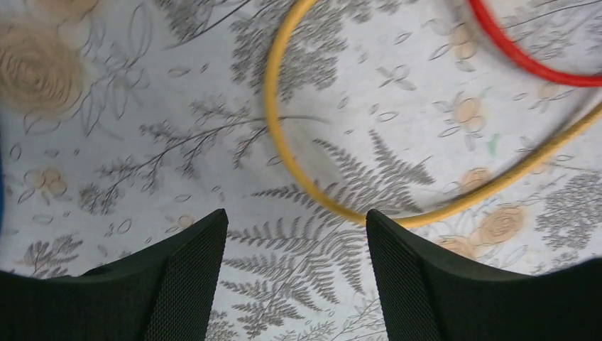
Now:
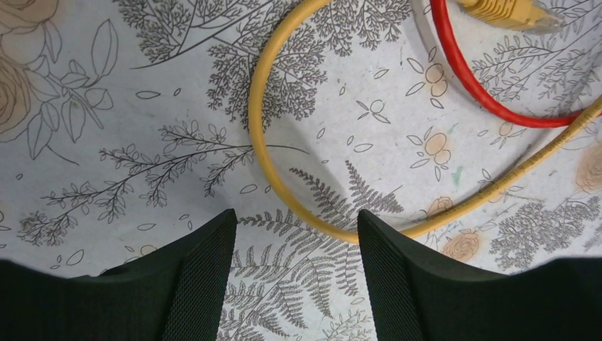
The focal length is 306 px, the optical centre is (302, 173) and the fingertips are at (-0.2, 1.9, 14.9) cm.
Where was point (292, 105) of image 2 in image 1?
[312, 76]
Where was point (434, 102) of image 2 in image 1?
[463, 65]
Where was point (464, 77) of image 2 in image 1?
[495, 35]
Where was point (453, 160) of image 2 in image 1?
[488, 128]
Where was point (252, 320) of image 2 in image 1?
[284, 293]
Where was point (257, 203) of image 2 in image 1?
[283, 174]
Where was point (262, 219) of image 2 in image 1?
[289, 192]
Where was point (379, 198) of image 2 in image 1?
[408, 169]
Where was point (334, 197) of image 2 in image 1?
[360, 168]
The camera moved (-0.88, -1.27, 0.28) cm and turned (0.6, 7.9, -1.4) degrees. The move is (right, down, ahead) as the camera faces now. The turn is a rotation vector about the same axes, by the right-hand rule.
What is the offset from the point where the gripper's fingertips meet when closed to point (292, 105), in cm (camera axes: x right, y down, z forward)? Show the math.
In image 1: (312, 76)
Lens distortion: small
Without the rotation = (312, 76) rotated by (-0.6, -7.9, 1.4) degrees = (272, 79)
Shift in y = 79 − 105 = -26 px
Pixels from centre = 79 − 173 = -94 px
Depth = (focal length × move down − pixels from centre × move ahead) ÷ shift = (306 × (-1.27) − (-94) × 0.28) ÷ (-26) = (-388.62 − (-26.32)) ÷ (-26) = -362.3 ÷ (-26) = 13.9 cm
Right of the camera = (x − centre x) × depth ÷ focal length = (292 − 302) × 13.9 ÷ 306 = -0.5 cm
Down from the camera = (y − centre y) × depth ÷ focal length = (105 − 173) × 13.9 ÷ 306 = -3.1 cm
From the fingertips = (right, down, depth) − fingertips = (-0.5, -3.1, 13.9) − (-0.2, 1.9, 14.9) = (-0.3, -5.0, -1.0) cm
Between the fingers? no
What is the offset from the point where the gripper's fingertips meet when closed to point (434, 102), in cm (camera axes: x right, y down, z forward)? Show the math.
In image 1: (463, 65)
Lens distortion: small
Without the rotation = (463, 65) rotated by (-0.6, -7.9, 1.4) degrees = (414, 78)
Shift in y = 78 − 102 = -24 px
Pixels from centre = 78 − 173 = -95 px
Depth = (focal length × move down − pixels from centre × move ahead) ÷ shift = (306 × (-1.27) − (-95) × 0.28) ÷ (-24) = (-388.62 − (-26.6)) ÷ (-24) = -362.02 ÷ (-24) = 15.1 cm
Right of the camera = (x − centre x) × depth ÷ focal length = (434 − 302) × 15.1 ÷ 306 = 6.5 cm
Down from the camera = (y − centre y) × depth ÷ focal length = (102 − 173) × 15.1 ÷ 306 = -3.5 cm
From the fingertips = (right, down, depth) − fingertips = (6.5, -3.5, 15.1) − (-0.2, 1.9, 14.9) = (6.7, -5.4, 0.2) cm
Between the fingers? no
